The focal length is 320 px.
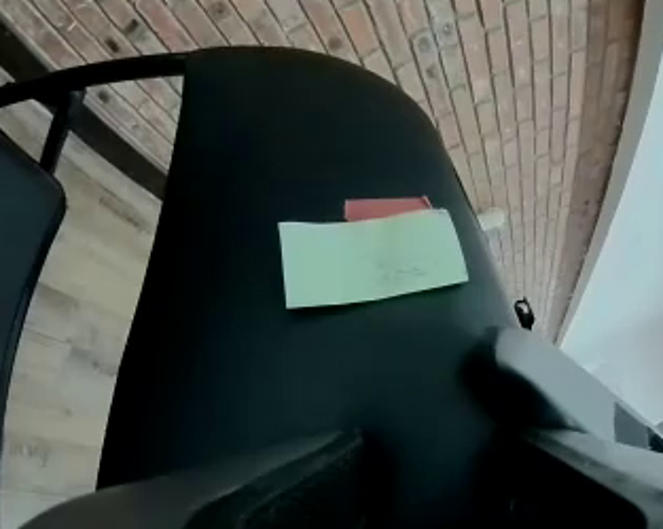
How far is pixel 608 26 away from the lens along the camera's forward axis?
1.620 feet

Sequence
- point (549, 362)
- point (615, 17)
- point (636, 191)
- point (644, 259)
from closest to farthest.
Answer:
point (549, 362) < point (615, 17) < point (636, 191) < point (644, 259)

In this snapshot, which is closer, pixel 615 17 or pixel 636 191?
pixel 615 17

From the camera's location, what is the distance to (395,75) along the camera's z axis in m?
0.687

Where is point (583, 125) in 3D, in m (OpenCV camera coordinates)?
(0.759, -0.465, 0.755)

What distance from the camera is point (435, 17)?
569mm

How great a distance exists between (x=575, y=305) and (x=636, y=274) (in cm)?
49.1

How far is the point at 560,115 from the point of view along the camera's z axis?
735 millimetres

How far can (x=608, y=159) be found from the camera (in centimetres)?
85.2

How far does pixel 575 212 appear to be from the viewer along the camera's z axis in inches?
43.46

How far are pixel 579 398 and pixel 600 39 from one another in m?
0.970

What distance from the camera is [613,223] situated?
3.141 feet

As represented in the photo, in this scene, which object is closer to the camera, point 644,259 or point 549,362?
point 549,362

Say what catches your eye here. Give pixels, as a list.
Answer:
- red note [388, 208]
- green note [371, 259]

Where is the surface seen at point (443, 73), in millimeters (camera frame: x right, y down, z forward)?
(242, -468, 673)

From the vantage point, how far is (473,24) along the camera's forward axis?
1.863 ft

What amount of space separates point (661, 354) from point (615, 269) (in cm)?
235.1

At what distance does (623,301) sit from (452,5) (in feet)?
8.174
